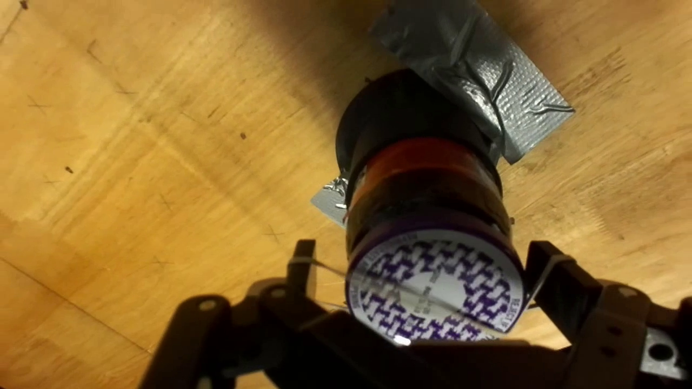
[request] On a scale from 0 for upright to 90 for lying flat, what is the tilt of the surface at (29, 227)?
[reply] 90 degrees
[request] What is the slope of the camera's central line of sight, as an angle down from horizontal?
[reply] 57 degrees
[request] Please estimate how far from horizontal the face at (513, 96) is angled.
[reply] 3 degrees
